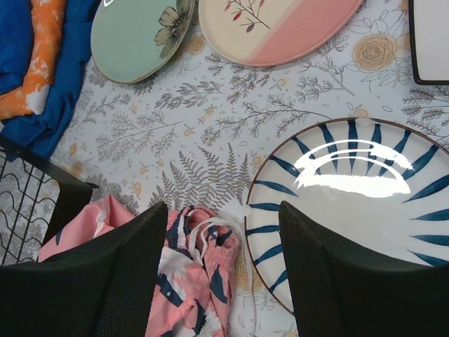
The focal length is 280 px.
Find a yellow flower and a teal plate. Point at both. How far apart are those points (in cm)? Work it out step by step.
Yellow flower: pixel (373, 54), depth ≈ 27.6 cm
Teal plate: pixel (137, 34), depth ≈ 41.7 cm
Gap across the image ≈ 29.7 cm
Depth gap = 41.7 - 27.6 = 14.1 cm
Total distance = sqrt(gap across the image^2 + depth gap^2) = sqrt(29.7^2 + 14.1^2) = 32.9 cm
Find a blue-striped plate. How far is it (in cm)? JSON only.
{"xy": [368, 178], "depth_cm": 25.8}
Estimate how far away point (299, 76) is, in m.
0.308
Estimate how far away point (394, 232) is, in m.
0.244
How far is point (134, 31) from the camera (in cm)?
42.0
